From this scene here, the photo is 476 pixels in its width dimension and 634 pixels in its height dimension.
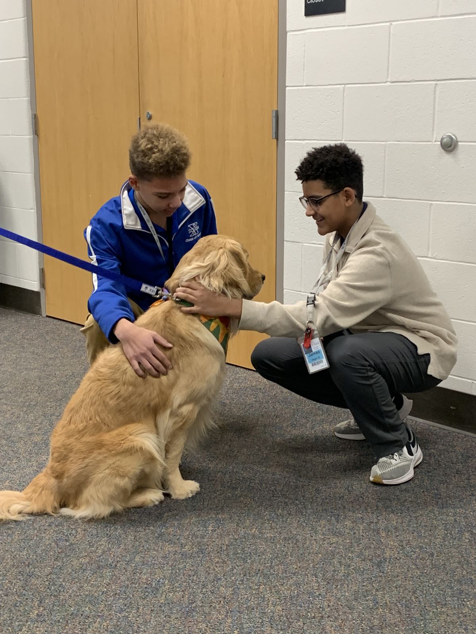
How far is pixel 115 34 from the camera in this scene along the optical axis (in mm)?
3828

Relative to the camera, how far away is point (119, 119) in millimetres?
3939

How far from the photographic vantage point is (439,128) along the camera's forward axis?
2.59 meters

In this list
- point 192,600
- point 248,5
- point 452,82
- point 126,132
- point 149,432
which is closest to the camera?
point 192,600

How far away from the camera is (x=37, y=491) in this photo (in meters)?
2.02

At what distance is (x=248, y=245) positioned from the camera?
343 centimetres

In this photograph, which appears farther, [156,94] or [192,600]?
[156,94]

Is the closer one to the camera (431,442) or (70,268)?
(431,442)

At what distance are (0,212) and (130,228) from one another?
9.27 ft

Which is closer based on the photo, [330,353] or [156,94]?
[330,353]

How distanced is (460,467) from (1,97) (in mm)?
4017

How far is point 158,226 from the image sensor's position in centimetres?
248

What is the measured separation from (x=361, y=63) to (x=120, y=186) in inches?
71.0

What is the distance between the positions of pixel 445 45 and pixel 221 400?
183 centimetres

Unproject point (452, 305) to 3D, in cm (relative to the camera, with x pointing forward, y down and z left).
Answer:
(268, -5, -91)

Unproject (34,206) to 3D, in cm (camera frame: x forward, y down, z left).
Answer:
(459, -80, 147)

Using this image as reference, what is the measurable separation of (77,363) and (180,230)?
4.80ft

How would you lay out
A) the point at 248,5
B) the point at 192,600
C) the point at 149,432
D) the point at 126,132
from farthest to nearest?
1. the point at 126,132
2. the point at 248,5
3. the point at 149,432
4. the point at 192,600

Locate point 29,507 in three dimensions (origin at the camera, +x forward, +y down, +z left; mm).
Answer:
(2021, 604, 661)

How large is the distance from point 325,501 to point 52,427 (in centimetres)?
128

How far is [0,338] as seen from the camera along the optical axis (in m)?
4.11

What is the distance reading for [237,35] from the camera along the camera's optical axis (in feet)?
10.6

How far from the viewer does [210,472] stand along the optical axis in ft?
7.84
